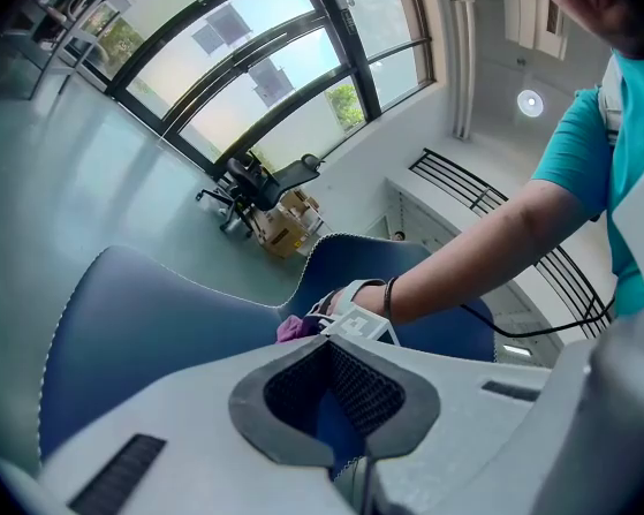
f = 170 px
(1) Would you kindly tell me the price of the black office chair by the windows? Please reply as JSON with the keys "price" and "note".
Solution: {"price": null, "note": "The price can't be told from the photo."}
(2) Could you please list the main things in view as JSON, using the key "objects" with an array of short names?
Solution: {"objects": ["blue seat", "purple cloth", "person's arm", "black office chair", "cardboard boxes", "windows", "black railing", "ceiling light", "black cable", "gripper"]}
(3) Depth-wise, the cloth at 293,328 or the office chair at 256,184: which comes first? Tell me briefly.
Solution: Looks like the cloth.
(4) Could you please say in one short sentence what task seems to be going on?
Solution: Someone seems to be handling a purple cloth at a blue seat, perhaps to wipe it or pick the cloth up.
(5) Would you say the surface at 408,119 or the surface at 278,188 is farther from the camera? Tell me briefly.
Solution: The surface at 408,119, I'd say.
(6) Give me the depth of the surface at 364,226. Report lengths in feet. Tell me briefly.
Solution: Its depth is about 14.3 ft.
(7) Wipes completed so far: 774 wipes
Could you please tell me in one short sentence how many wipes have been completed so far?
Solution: So far, 774 wipes have been completed.
